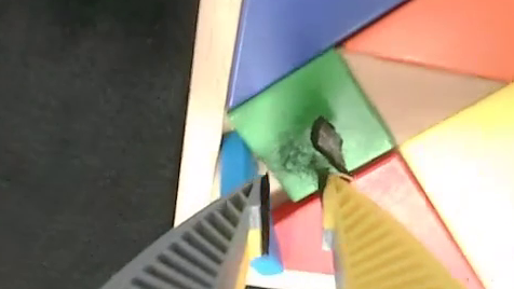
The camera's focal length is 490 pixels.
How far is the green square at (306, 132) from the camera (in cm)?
13.8
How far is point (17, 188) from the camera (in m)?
0.154
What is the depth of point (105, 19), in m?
0.129
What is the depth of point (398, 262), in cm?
9.5
